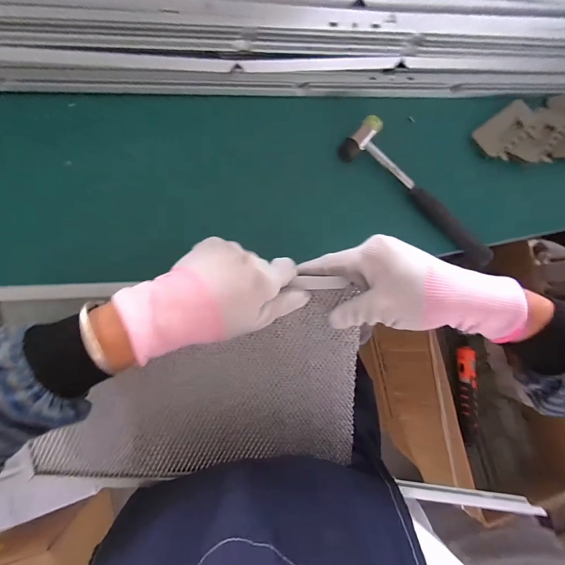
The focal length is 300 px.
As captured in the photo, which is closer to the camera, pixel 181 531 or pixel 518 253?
pixel 181 531

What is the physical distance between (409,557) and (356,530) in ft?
0.109

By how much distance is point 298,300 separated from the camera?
0.837ft

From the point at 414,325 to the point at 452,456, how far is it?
0.569 meters

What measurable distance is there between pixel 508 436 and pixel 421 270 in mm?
769

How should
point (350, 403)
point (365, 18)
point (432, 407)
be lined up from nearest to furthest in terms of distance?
point (350, 403), point (365, 18), point (432, 407)

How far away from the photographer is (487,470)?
686 millimetres

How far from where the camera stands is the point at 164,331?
212mm

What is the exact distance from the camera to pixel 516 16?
0.389m

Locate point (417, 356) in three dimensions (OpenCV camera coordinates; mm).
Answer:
(288, 158, 642)

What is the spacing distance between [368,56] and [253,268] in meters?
0.330

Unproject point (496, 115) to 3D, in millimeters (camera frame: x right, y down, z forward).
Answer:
(284, -222, 401)

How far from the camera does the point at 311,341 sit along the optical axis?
30.5 centimetres

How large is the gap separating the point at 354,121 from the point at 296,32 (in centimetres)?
11.9

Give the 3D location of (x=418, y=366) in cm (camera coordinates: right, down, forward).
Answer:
(29.2, 18.1, 64.6)

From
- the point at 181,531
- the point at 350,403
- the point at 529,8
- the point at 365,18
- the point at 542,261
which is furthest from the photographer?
the point at 542,261

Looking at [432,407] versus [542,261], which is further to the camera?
[542,261]

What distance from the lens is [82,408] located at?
0.708ft

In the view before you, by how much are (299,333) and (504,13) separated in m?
0.482

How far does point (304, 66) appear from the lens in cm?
37.0

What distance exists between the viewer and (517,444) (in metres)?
0.706

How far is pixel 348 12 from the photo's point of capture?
13.45 inches

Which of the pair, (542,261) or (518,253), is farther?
(542,261)
